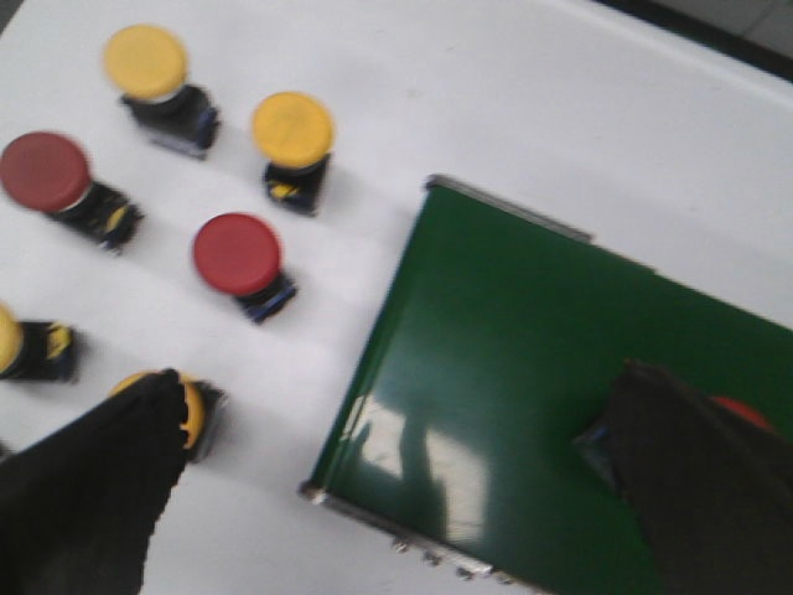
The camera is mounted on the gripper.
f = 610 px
* **true width of the yellow button at column 293, row 124 (cm):** 3.6
* **the yellow button at column 293, row 124 distance from the red button at column 45, row 174 (cm):** 10.7
* **depth of the red button at column 45, row 174 (cm):** 26.0
